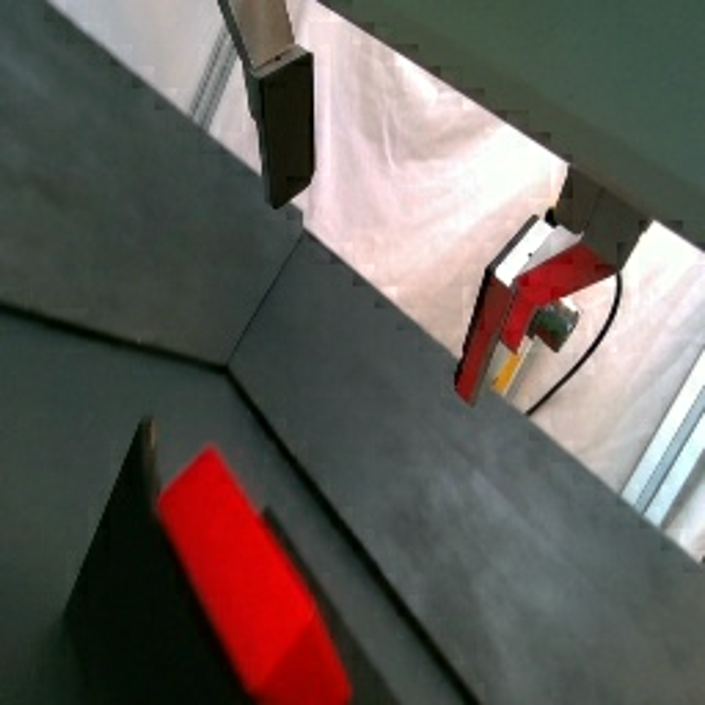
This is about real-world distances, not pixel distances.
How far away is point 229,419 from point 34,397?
0.548 feet

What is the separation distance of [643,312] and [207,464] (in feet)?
1.665

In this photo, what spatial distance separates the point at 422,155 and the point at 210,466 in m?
0.595

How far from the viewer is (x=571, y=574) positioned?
1.129 ft

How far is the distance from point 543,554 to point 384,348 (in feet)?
0.725

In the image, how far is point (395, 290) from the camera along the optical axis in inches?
25.26

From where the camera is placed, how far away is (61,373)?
30.2 centimetres

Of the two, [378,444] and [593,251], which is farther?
[378,444]

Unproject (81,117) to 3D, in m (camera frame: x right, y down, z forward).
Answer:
(-0.227, -0.154, 0.368)

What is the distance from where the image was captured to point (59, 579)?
0.189 m

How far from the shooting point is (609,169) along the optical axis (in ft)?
0.207

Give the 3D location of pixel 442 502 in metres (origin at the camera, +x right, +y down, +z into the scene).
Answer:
(0.086, 0.098, 0.380)

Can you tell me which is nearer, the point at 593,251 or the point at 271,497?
the point at 593,251

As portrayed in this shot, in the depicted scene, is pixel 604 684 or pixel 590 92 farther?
pixel 604 684

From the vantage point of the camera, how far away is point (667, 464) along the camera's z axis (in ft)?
1.379

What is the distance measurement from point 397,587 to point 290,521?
0.306ft

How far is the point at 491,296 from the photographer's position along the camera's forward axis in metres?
0.112

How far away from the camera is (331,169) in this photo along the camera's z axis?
0.748m

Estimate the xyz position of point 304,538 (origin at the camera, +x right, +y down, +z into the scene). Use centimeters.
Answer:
(-3.1, 10.7, 33.5)

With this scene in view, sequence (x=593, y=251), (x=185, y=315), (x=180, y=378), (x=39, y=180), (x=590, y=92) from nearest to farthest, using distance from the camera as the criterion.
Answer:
(x=590, y=92) < (x=593, y=251) < (x=39, y=180) < (x=180, y=378) < (x=185, y=315)

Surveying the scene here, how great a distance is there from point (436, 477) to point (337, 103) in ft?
1.870

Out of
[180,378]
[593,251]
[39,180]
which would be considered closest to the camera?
[593,251]

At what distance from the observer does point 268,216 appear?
56.3 centimetres
